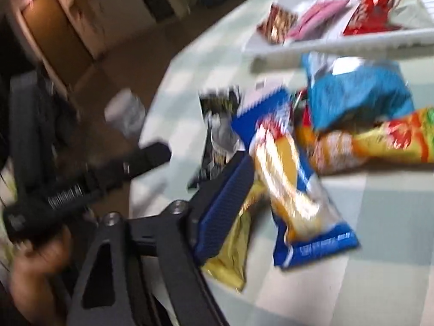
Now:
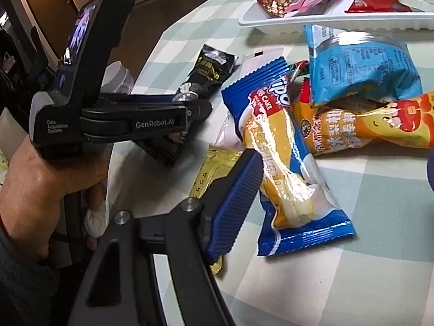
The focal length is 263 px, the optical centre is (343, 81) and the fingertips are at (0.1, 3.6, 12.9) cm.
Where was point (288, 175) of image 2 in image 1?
[296, 193]
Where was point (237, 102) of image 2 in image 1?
[245, 131]
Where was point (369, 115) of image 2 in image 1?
[365, 136]
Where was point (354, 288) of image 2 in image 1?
[360, 291]
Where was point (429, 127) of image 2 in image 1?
[420, 143]
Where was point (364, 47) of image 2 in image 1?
[356, 73]
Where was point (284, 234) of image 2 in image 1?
[296, 247]
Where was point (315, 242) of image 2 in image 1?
[324, 253]
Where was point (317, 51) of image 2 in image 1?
[314, 80]
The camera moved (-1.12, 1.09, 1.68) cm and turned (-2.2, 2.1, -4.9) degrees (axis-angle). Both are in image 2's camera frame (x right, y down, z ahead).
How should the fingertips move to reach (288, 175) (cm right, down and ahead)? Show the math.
In image 1: (296, 193)
Lens distortion: too large to triangulate
Depth ≈ 14.7 cm
Right of the camera ≈ -3.2 cm
Down from the camera ≈ 5.6 cm
From the fingertips = (right, down, depth) - fingertips = (-3.2, 5.6, 14.7) - (0.1, 3.6, 12.9) = (-3.3, 2.0, 1.8) cm
Is that point where the fingertips would close? no
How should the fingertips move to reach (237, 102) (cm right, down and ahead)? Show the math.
In image 1: (245, 131)
Lens distortion: too large to triangulate
Depth ≈ 18.0 cm
Right of the camera ≈ -7.7 cm
Down from the camera ≈ 1.5 cm
From the fingertips = (right, down, depth) - fingertips = (-7.7, 1.5, 18.0) - (0.1, 3.6, 12.9) = (-7.8, -2.1, 5.1) cm
Is that point where the fingertips would close? no
